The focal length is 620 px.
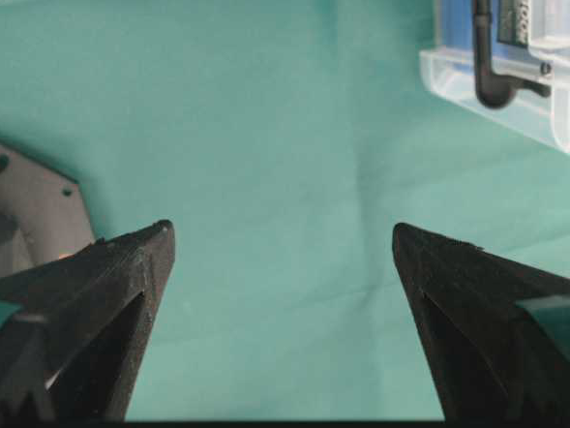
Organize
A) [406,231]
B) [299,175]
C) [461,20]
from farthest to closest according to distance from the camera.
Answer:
[299,175] > [461,20] > [406,231]

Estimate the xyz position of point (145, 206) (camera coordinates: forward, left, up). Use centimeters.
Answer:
(40.7, 9.2, 0.5)

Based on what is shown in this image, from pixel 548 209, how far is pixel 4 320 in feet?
1.546

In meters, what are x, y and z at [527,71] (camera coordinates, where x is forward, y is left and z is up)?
(0.301, -0.119, 0.070)

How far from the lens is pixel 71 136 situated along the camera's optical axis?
378 mm

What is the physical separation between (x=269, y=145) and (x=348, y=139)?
5.6 centimetres

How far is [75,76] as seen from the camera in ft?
1.203

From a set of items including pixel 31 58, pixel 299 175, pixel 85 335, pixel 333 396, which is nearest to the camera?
pixel 85 335

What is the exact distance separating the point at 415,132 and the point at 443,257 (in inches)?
12.71

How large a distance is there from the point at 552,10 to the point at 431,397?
368mm

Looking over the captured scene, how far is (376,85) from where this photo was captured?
418mm

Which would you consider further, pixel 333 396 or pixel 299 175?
pixel 333 396

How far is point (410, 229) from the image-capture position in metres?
0.150

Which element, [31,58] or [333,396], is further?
[333,396]

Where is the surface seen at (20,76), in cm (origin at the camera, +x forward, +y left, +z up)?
(35.9, 15.5, 8.0)

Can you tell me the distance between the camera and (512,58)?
1.066ft

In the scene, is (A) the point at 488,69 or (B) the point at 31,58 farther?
(B) the point at 31,58

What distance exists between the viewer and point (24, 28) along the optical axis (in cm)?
35.0

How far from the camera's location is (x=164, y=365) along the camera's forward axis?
17.96 inches

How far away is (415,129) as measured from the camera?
0.437m

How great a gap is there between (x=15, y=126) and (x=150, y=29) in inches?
3.91

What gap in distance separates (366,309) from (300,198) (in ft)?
0.365

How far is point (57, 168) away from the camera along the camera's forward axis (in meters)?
0.382
